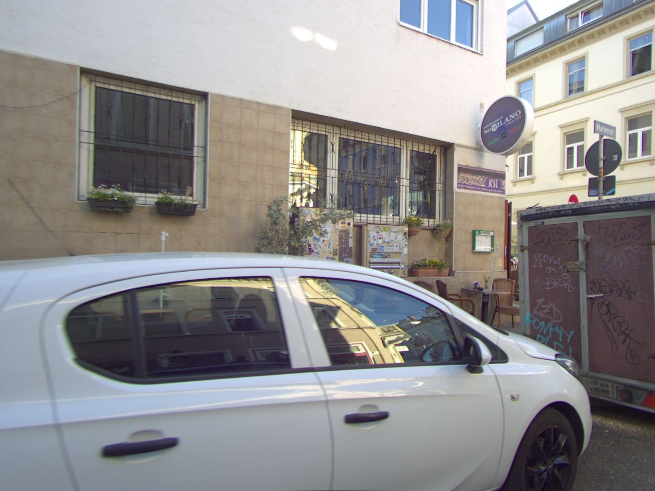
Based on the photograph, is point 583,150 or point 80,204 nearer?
point 80,204

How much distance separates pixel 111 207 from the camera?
4.68m

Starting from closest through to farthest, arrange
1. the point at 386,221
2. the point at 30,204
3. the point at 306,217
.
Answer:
1. the point at 30,204
2. the point at 306,217
3. the point at 386,221

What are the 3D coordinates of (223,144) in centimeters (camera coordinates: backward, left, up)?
(-544, 138, 130)

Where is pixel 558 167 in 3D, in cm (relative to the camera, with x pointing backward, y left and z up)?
(-2106, -1224, 397)

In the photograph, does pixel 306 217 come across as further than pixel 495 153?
No

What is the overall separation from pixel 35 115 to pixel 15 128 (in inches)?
9.5

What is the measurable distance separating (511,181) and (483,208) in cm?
1775

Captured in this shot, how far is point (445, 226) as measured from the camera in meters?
7.35

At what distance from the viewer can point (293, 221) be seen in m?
6.03

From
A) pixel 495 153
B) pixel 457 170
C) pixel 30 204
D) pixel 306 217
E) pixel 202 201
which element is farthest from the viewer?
pixel 495 153

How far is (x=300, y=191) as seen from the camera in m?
13.4

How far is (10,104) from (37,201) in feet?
3.33

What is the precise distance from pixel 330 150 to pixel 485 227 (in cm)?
353

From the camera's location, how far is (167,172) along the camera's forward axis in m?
11.4

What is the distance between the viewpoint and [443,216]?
24.8 feet

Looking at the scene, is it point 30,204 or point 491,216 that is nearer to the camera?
point 30,204

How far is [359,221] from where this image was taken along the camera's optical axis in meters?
6.72

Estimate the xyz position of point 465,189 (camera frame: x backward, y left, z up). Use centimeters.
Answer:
(-762, -263, 102)

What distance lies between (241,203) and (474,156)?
4.68 meters

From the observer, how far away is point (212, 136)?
542 centimetres

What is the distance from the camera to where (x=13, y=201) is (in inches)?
174

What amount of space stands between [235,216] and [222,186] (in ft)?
1.36
